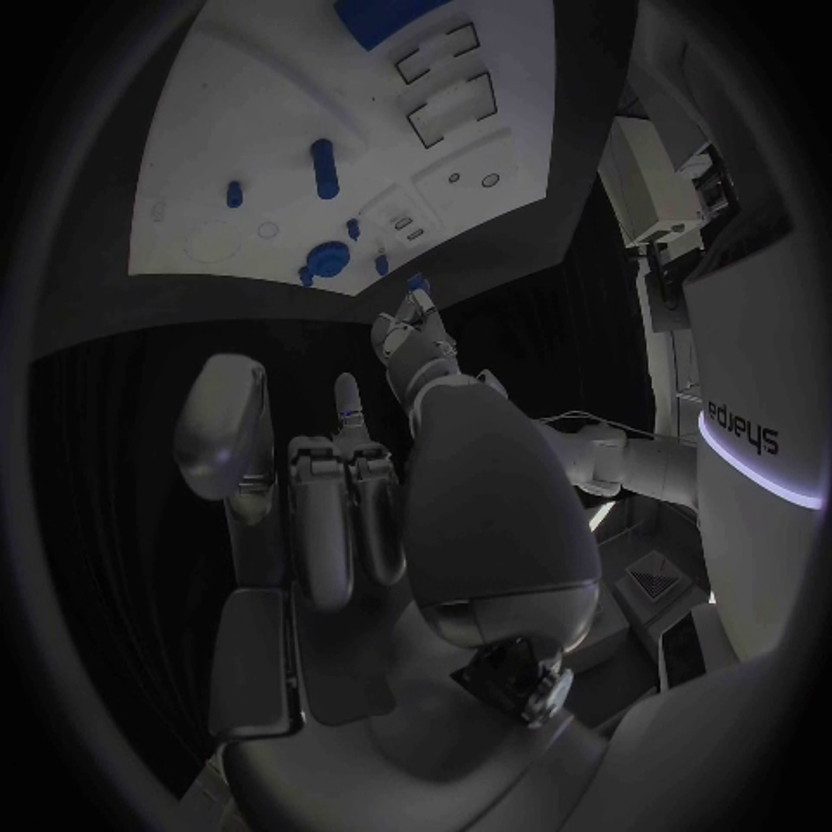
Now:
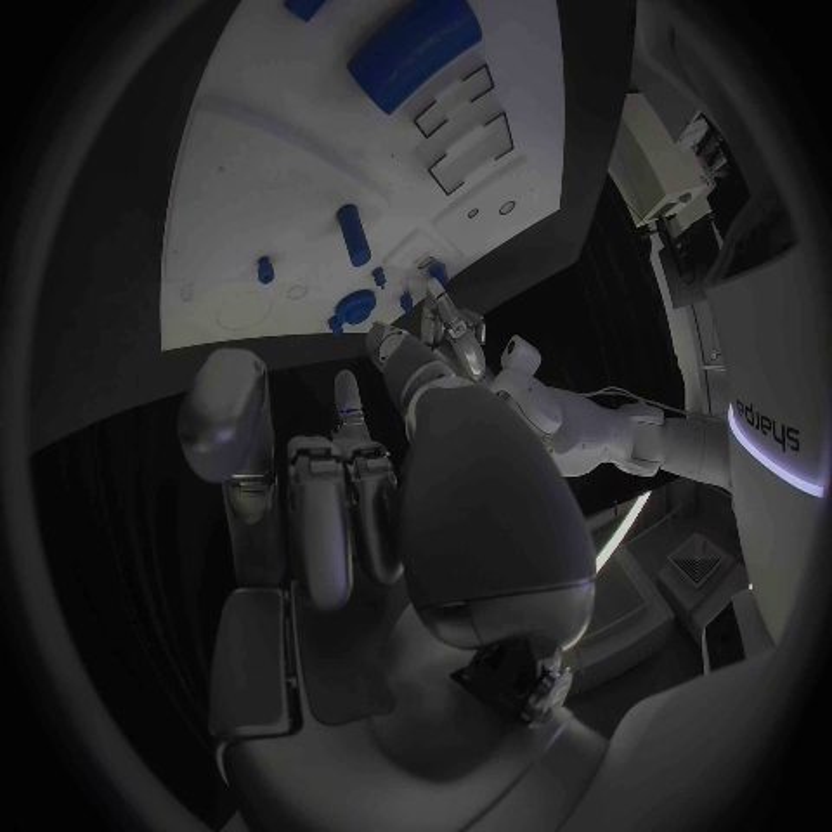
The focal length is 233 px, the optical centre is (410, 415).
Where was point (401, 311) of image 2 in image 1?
[376, 275]
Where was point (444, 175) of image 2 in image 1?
[425, 130]
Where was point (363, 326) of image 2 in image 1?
[334, 283]
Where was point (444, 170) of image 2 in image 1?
[426, 125]
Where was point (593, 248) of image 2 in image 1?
[581, 260]
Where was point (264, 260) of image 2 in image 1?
[234, 186]
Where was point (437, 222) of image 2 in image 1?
[416, 181]
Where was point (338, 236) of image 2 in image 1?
[310, 170]
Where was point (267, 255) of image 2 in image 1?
[238, 181]
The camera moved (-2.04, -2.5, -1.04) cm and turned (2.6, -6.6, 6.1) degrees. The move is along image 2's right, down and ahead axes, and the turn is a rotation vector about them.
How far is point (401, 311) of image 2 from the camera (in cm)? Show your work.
In image 1: (376, 275)
Lens distortion: too large to triangulate
Depth by eye ≈ 42.7 cm
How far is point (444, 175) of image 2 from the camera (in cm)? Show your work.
In image 1: (425, 130)
Lens distortion: too large to triangulate
Depth by eye ≈ 14.6 cm
